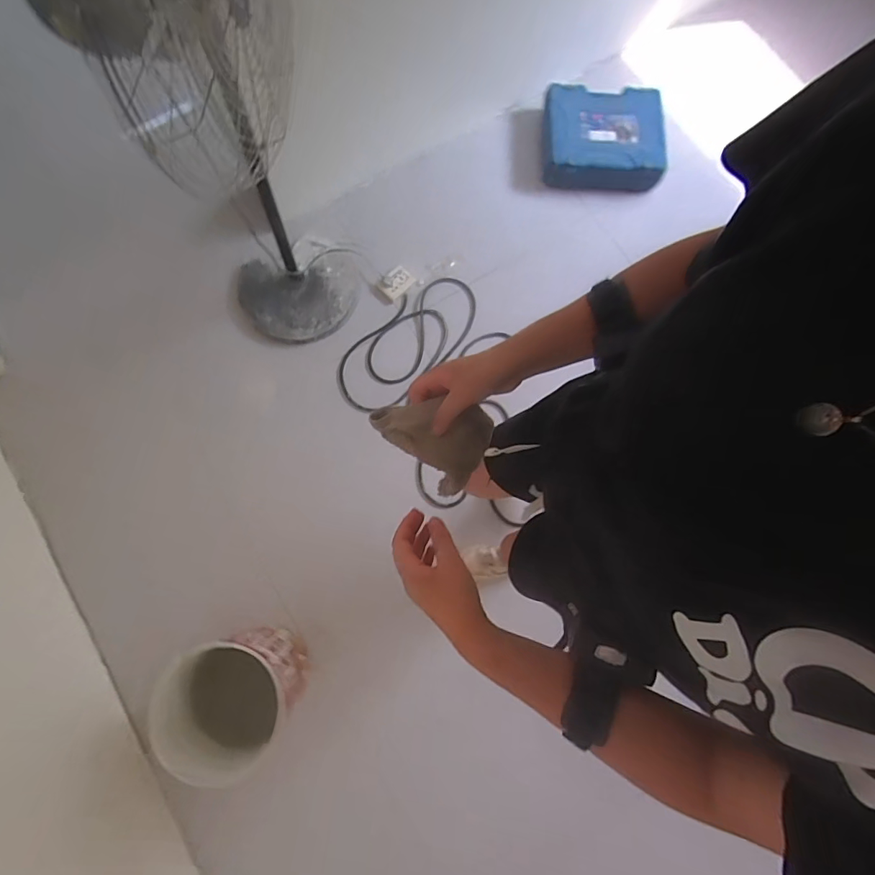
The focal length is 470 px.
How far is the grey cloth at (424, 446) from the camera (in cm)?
51.1
